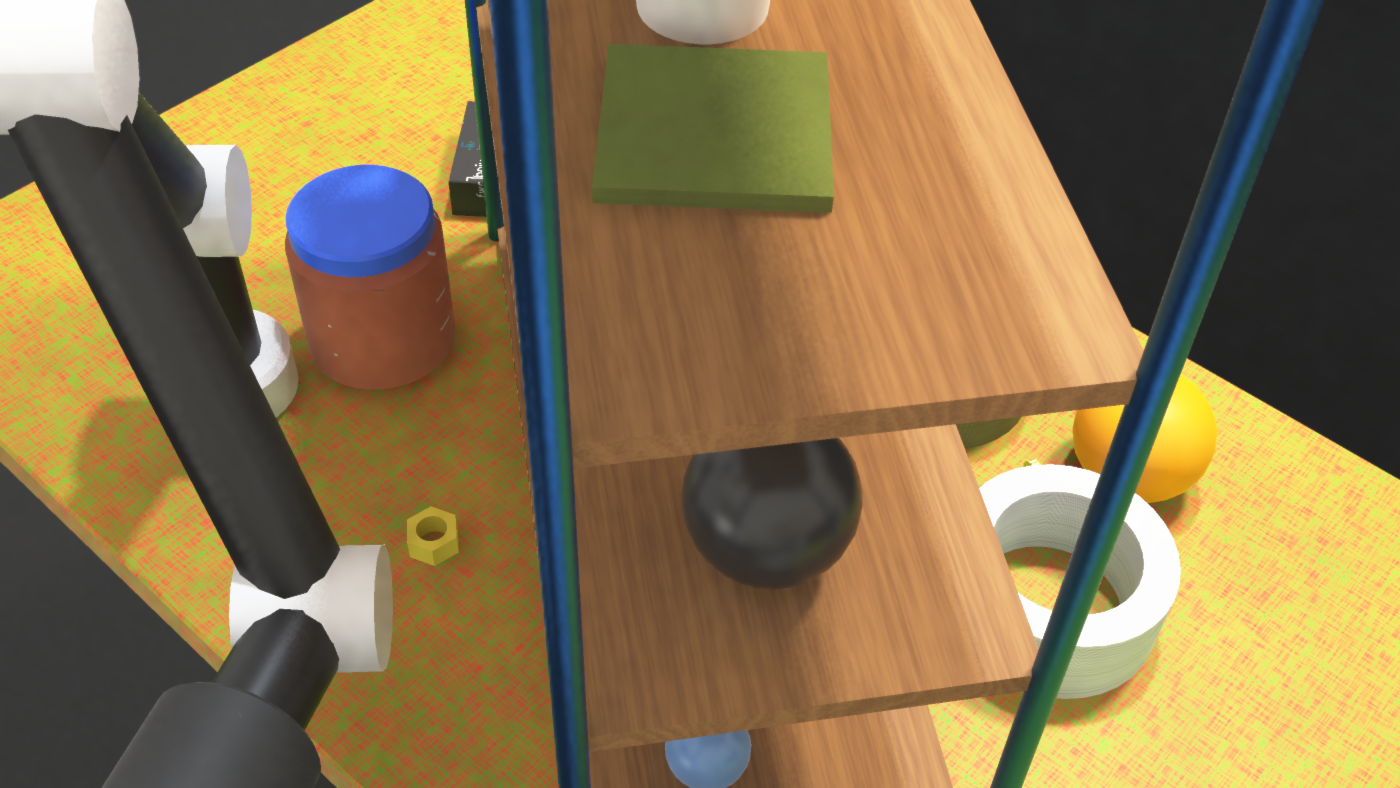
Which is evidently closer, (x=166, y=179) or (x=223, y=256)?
(x=166, y=179)

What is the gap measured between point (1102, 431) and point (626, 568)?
32.7 cm

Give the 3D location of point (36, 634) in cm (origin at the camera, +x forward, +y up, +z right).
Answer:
(173.5, -27.1, -74.7)

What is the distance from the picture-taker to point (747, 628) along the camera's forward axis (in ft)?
1.916

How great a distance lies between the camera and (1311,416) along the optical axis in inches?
53.16

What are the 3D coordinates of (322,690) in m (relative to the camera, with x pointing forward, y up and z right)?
(0.651, -0.125, -0.160)

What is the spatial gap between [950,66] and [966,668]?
0.221m

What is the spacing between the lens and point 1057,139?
1373 millimetres

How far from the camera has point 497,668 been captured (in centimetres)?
77.1

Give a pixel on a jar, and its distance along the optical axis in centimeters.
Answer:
(370, 276), 82.6 centimeters

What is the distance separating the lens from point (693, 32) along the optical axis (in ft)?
1.809

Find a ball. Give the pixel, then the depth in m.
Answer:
[773,510], 0.548 m

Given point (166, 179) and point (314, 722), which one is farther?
point (314, 722)

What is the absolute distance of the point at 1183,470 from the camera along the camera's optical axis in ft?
2.655

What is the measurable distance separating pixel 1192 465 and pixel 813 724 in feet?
0.812

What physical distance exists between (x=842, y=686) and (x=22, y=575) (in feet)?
4.867

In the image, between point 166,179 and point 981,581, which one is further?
point 166,179

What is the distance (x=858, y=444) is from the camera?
2.120 feet

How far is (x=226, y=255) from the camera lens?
0.784m
